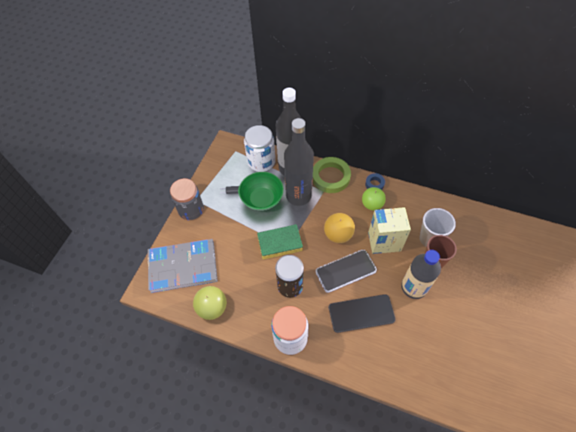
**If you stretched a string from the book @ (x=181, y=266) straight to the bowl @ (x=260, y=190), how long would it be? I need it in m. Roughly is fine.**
approx 0.31 m

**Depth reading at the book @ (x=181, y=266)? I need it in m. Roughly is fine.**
I'd estimate 1.17 m.

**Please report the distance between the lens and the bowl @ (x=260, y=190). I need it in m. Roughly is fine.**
Depth: 1.30 m.

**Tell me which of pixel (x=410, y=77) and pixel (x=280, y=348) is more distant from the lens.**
Pixel (x=410, y=77) is further away.

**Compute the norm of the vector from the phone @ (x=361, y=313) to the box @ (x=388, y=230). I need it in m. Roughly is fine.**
Around 0.22 m.

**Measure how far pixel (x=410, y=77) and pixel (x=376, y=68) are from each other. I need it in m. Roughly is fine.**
Looks like 0.11 m.

